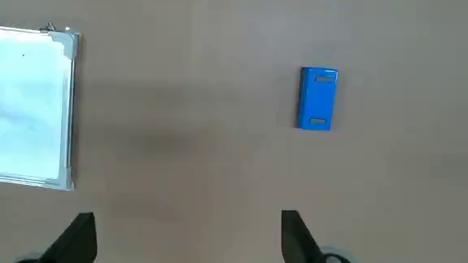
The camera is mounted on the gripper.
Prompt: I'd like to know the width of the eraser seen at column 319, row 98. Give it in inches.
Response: 2.3 inches

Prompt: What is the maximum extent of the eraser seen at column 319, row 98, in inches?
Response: 4.4 inches

